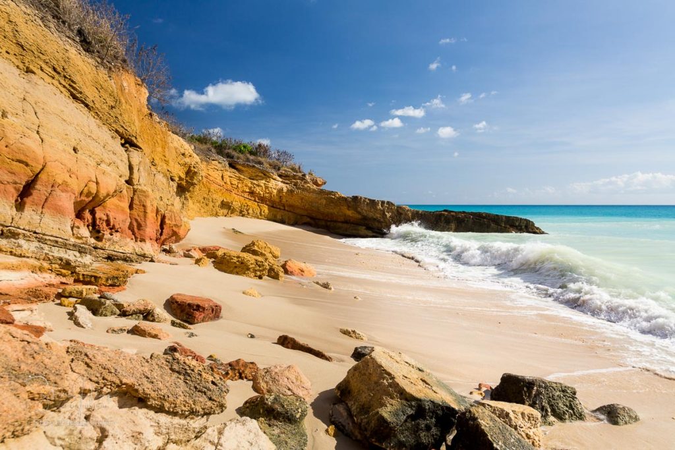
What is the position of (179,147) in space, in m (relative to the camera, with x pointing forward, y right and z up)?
(10.82, -4.76, 2.34)

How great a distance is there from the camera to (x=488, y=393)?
3.35 metres

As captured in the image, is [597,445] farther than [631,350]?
No

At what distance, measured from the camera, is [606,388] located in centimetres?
379

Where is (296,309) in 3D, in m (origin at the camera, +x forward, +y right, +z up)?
(5.12, -0.58, -1.20)

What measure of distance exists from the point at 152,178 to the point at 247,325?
4008 millimetres

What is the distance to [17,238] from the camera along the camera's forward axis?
3754 mm

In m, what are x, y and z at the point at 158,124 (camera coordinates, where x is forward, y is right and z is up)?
(8.02, -4.00, 2.25)

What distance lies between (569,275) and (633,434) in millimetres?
6340

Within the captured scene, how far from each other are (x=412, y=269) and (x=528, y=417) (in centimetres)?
806

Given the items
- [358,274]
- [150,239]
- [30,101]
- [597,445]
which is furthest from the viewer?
[358,274]

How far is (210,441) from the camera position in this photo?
6.11 ft

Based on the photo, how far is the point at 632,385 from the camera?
3.86 meters

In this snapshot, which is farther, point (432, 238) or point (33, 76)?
point (432, 238)

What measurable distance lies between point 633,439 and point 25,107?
6.78 meters

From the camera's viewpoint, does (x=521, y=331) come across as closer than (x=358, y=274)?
Yes

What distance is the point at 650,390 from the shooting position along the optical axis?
149 inches

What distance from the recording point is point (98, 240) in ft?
16.5

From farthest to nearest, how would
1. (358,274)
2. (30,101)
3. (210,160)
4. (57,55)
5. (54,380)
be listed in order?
(210,160) → (358,274) → (57,55) → (30,101) → (54,380)

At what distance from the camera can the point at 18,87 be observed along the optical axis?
4164 mm

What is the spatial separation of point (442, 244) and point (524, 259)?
16.8 feet

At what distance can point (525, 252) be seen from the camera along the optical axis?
10.8m

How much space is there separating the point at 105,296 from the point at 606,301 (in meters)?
7.80
